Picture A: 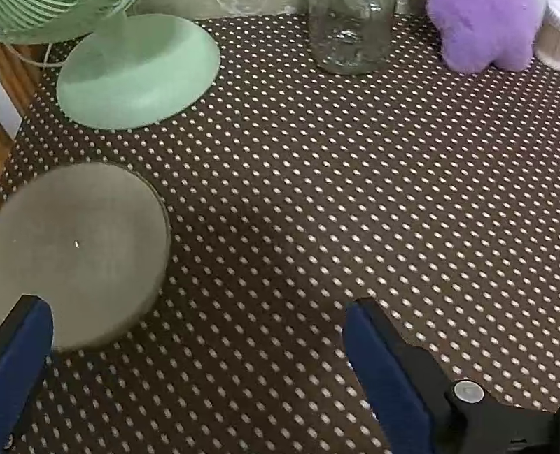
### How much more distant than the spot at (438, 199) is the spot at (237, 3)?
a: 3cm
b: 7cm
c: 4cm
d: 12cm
d

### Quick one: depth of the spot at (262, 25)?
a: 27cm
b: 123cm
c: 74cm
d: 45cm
d

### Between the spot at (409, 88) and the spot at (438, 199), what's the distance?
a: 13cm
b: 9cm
a

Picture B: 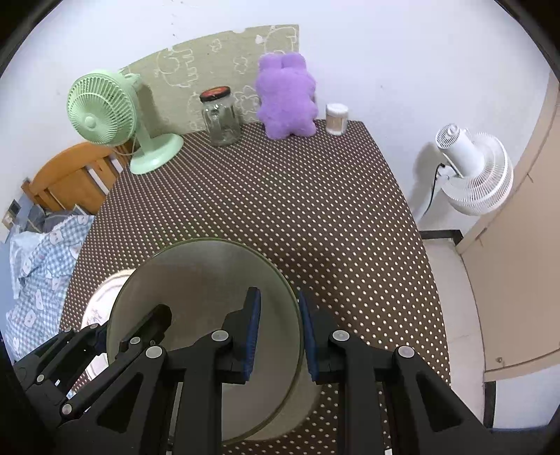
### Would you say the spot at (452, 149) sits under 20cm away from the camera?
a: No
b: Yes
a

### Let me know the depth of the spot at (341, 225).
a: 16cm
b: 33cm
b

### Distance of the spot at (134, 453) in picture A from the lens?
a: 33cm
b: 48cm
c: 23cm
c

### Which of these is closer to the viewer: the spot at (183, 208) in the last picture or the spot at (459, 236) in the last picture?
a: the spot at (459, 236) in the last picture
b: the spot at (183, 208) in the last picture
b

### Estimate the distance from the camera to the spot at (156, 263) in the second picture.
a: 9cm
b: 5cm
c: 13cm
c

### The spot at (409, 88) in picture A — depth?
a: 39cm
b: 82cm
a

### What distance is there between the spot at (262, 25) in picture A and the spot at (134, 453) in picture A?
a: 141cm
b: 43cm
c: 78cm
b

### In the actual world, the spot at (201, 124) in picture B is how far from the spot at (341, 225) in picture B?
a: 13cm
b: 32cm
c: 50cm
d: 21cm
c

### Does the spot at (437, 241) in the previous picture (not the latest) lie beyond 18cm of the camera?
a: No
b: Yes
b

